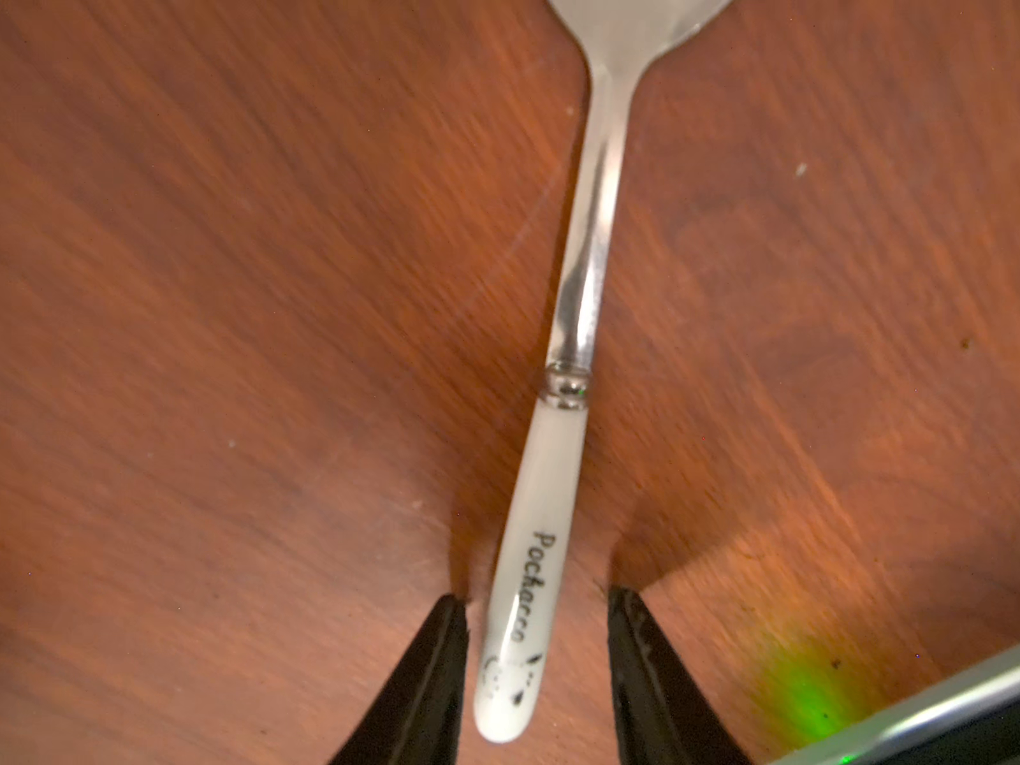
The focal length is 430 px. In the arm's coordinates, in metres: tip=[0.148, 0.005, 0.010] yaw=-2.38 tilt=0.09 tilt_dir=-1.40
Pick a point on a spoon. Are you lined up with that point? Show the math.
Spoon: pixel (534, 562)
Where the gripper would land: (545, 619)
Offset right in the picture ~ -0.002 m
Offset up in the picture ~ 0.023 m
Picture right, in the arm's axes = (cos(yaw), sin(yaw)) = (cos(-2.38), sin(-2.38)) = (-0.724, -0.690)
Picture up, in the arm's axes = (-sin(yaw), cos(yaw)) = (0.690, -0.724)
Move = offset right * picture right + offset up * picture up = -0.002 * (-0.724, -0.690) + 0.023 * (0.690, -0.724) = (0.017, -0.015) m
New position = tip + move = (0.148, 0.005) + (0.017, -0.015) = (0.165, -0.010) m
Distance to move = sqrt(0.017**2 + (-0.015)**2) = 0.023 m
Lined up (within 0.02 m)? 0.023 >= 0.02, so no
